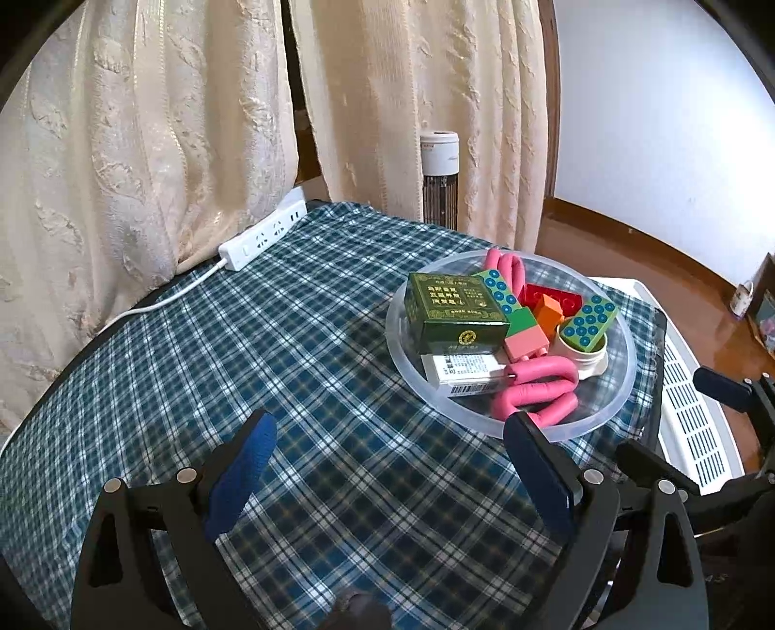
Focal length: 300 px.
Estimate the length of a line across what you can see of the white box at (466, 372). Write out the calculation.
Physical size ≈ 3.0 cm
Edge pixels: (466, 355), (467, 395)
Size in the image = sqrt((467 - 466)^2 + (395 - 355)^2) = 40 px
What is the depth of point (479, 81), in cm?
60.0
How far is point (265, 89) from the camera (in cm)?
29.5
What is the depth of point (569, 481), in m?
0.063
